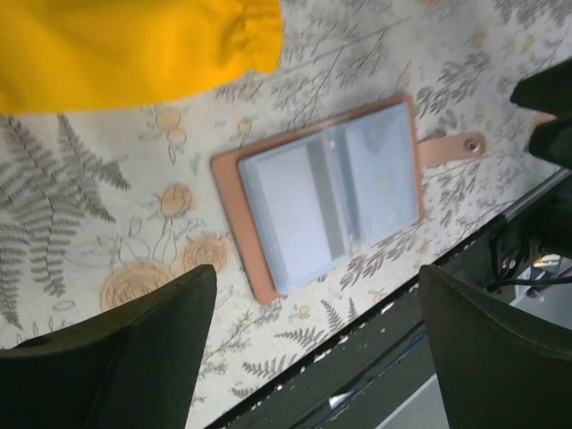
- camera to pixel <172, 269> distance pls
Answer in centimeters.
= 23.1
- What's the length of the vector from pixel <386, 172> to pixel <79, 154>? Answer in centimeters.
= 19.0
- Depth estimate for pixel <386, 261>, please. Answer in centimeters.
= 31.7
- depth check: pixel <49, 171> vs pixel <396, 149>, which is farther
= pixel <396, 149>
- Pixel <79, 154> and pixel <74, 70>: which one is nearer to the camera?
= pixel <74, 70>
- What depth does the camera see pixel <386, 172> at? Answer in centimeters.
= 27.6
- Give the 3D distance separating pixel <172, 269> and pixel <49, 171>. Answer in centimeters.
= 7.9
